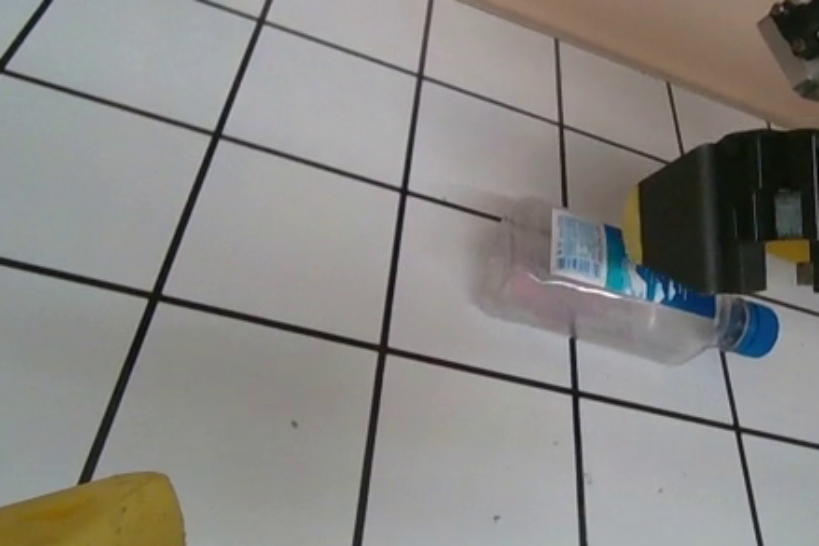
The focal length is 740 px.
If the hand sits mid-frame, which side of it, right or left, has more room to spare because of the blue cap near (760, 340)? left
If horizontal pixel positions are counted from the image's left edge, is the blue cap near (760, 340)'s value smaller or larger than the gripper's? larger
